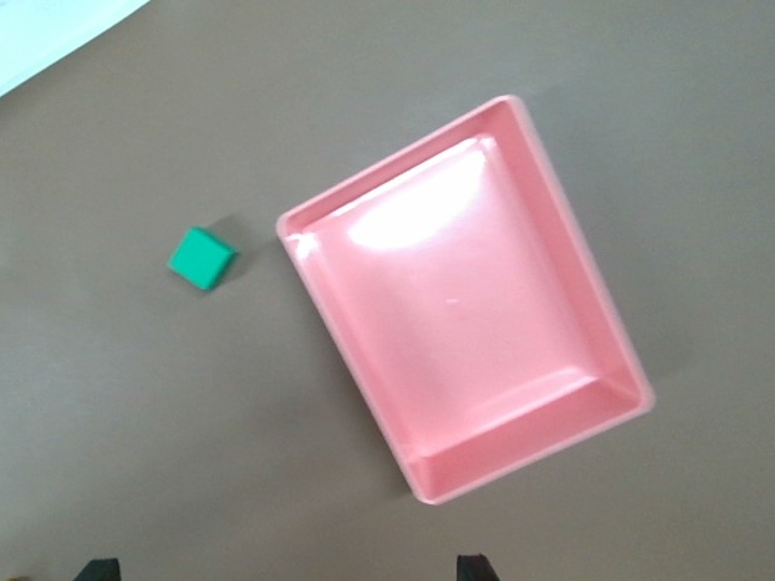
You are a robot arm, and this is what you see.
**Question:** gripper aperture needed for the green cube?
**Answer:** About 5.2 cm.

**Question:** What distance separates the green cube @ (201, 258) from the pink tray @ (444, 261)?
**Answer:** My estimate is 26.0 cm.

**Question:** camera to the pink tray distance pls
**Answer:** The depth is 62.0 cm.

